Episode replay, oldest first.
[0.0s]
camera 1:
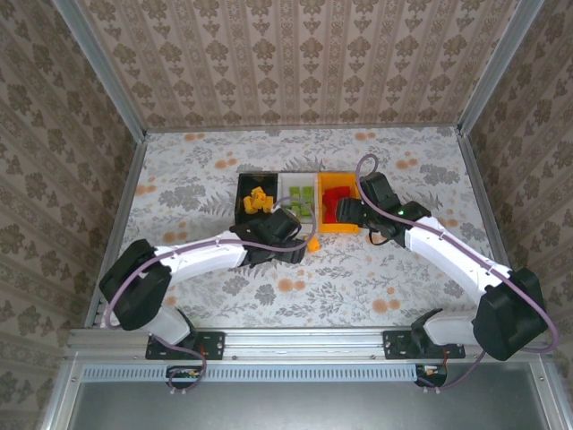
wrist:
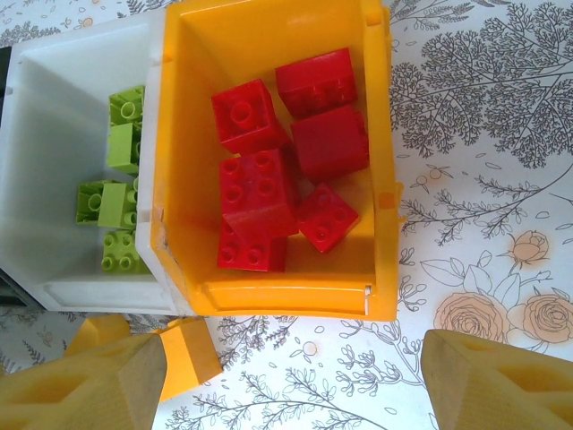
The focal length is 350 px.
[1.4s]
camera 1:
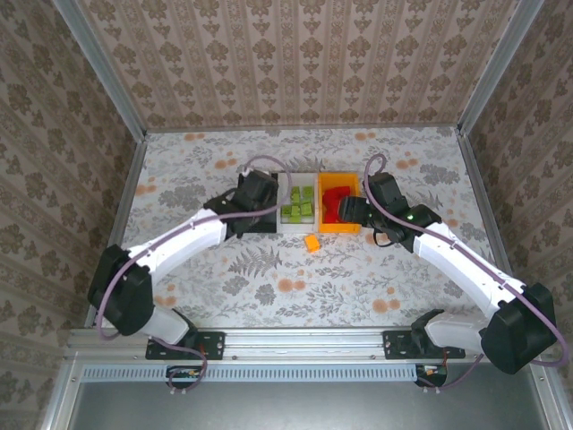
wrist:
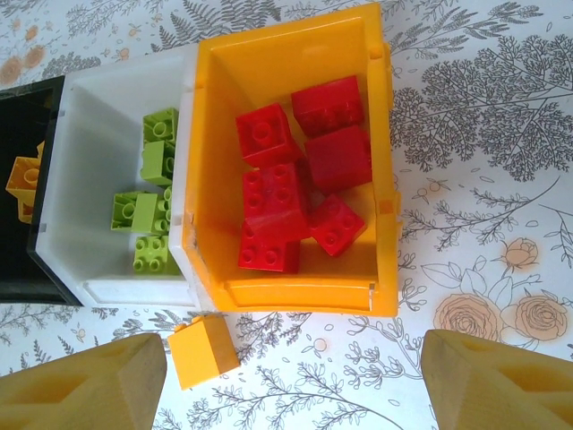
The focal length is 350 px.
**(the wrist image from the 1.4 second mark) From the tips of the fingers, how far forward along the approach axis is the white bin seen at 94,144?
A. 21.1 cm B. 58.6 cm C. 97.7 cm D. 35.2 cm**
A

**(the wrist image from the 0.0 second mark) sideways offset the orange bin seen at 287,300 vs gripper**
left 0.2 cm

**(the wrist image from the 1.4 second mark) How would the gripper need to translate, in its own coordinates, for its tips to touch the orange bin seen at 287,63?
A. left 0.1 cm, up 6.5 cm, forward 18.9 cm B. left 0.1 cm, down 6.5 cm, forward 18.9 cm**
A

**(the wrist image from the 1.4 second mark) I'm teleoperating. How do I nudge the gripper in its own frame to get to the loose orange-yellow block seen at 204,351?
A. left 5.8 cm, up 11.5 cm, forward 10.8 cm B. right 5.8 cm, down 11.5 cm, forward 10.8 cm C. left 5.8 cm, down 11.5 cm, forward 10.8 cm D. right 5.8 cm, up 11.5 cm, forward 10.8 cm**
C

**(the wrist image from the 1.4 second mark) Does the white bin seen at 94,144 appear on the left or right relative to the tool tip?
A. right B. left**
B

